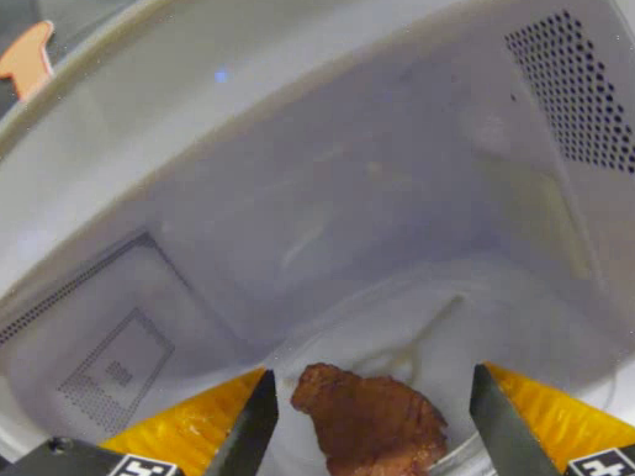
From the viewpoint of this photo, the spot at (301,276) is 40.9 centimeters away.
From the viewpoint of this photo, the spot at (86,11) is 42.3 centimeters away.
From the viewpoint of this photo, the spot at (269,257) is 40.3 centimeters away.
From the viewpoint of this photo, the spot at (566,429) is 8.0 centimeters away.
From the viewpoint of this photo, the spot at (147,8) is 7.2 centimeters away.
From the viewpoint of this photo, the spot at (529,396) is 10.3 centimeters away.
